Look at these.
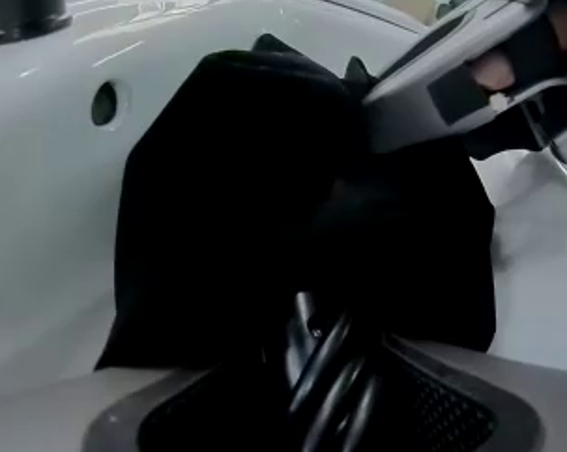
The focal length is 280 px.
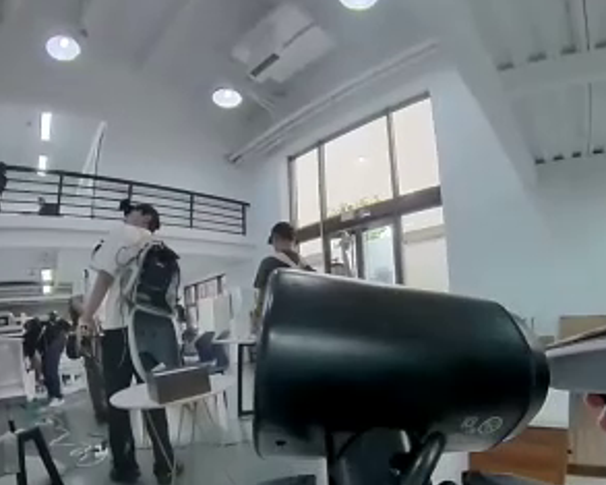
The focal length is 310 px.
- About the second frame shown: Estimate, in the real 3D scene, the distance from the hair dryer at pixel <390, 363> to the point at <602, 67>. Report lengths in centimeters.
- Best guess: 252.9 centimetres.
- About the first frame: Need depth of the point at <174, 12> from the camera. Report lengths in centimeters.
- Estimated at 15.0 centimetres.
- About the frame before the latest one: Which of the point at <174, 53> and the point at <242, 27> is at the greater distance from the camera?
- I think the point at <242, 27>.
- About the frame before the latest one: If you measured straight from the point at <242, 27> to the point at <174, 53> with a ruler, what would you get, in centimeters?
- Approximately 9.0 centimetres.
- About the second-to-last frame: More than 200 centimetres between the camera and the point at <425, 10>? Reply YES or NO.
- YES
